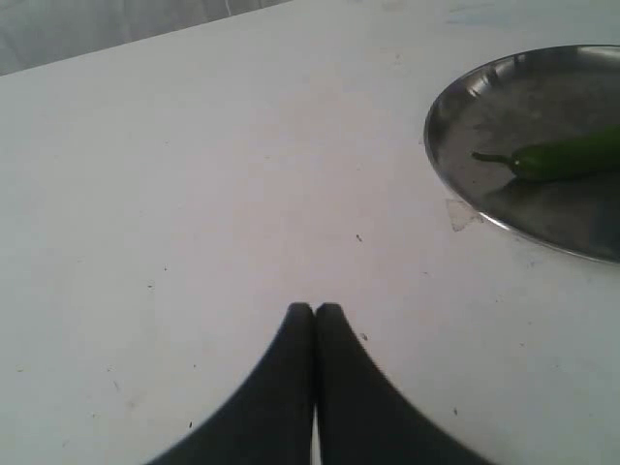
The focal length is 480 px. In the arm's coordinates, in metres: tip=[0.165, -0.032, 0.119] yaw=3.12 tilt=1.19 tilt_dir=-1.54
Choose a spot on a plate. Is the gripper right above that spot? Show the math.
Plate: at (542, 213)
Going straight down, the gripper lands: below the image
Error right in the image ≈ 0.131 m
Error up in the image ≈ 0.153 m
Image right, in the arm's axes = (cos(yaw), sin(yaw)) = (cos(3.12), sin(3.12)) = (-1.000, 0.022)
Image up, in the arm's axes = (-sin(yaw), cos(yaw)) = (-0.022, -1.000)
Move = error right × image right + error up × image up = 0.131 × (-1.000, 0.022) + 0.153 × (-0.022, -1.000) = (-0.134, -0.150) m
Goal = tip + move = (0.165, -0.032) + (-0.134, -0.150) = (0.031, -0.182) m
Length of the move = √((-0.134)² + (-0.150)²) = 0.201 m
Lined up (within 0.02 m)? 0.201 ≥ 0.02, so no
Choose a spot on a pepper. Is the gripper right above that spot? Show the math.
Pepper: at (571, 154)
Going straight down, the gripper lands: below the image
Error right in the image ≈ 0.155 m
Error up in the image ≈ 0.183 m
Image right, in the arm's axes = (cos(yaw), sin(yaw)) = (cos(3.12), sin(3.12)) = (-1.000, 0.022)
Image up, in the arm's axes = (-sin(yaw), cos(yaw)) = (-0.022, -1.000)
Move = error right × image right + error up × image up = 0.155 × (-1.000, 0.022) + 0.183 × (-0.022, -1.000) = (-0.159, -0.180) m
Goal = tip + move = (0.165, -0.032) + (-0.159, -0.180) = (0.006, -0.212) m
Length of the move = √((-0.159)² + (-0.180)²) = 0.240 m
Lined up (within 0.02 m)? 0.240 ≥ 0.02, so no
